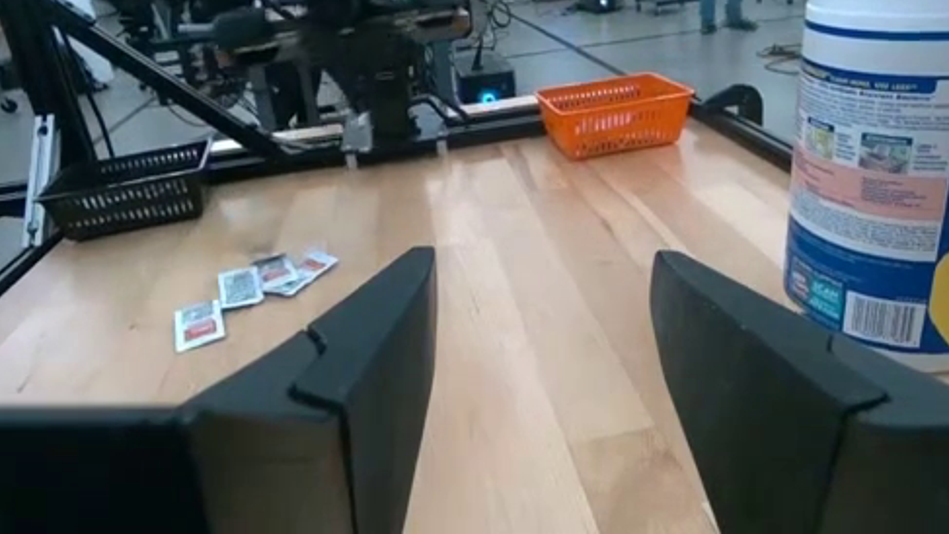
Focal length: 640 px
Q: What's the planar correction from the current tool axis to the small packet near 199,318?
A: Move 217 mm left and 196 mm down.
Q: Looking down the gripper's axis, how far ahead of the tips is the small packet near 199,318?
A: Still 299 mm.
